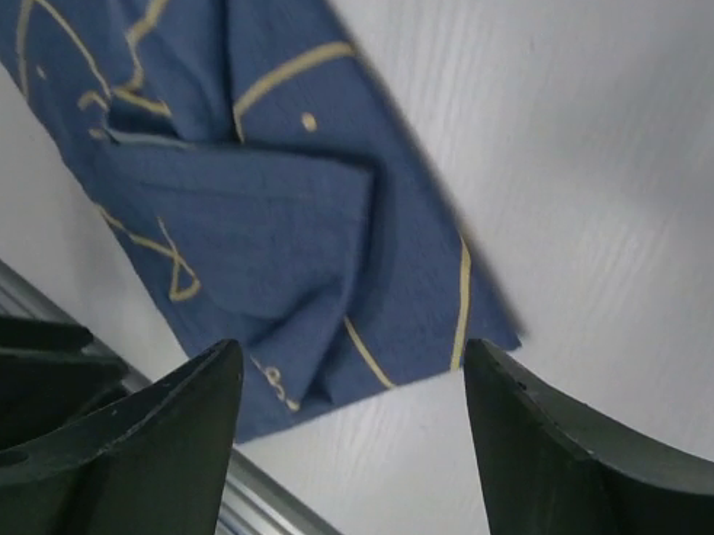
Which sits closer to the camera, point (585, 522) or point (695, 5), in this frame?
Point (585, 522).
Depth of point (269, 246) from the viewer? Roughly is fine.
283 mm.
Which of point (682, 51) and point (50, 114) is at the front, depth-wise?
Point (682, 51).
